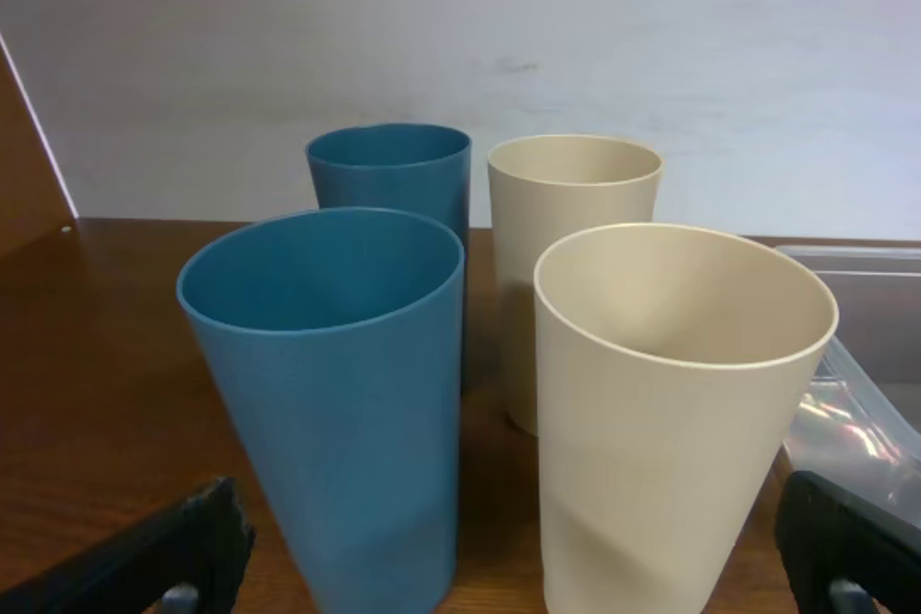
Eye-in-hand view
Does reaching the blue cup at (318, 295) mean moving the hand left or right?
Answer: Left.
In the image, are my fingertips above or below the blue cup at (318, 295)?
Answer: Below.
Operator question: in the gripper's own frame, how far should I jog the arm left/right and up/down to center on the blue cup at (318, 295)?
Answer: Left: 8.2cm, then down: 2.4cm.
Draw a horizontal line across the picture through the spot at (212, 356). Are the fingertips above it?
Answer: No.
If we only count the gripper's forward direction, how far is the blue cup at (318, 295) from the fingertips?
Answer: Approx. 13.7cm.
